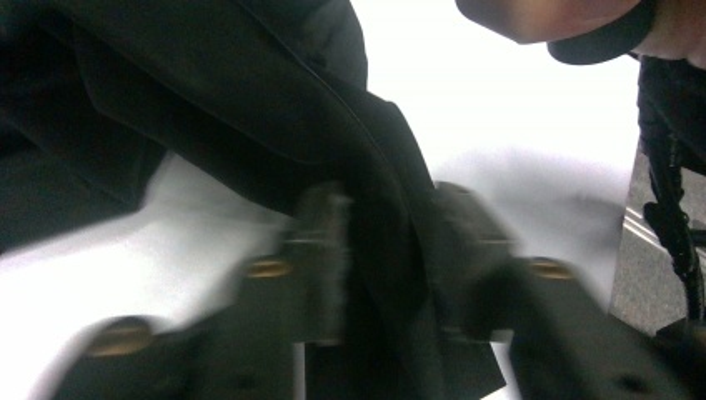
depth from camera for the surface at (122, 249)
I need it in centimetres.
14.4
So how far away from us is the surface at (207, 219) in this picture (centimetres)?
15.9
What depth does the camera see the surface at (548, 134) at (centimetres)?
24.4
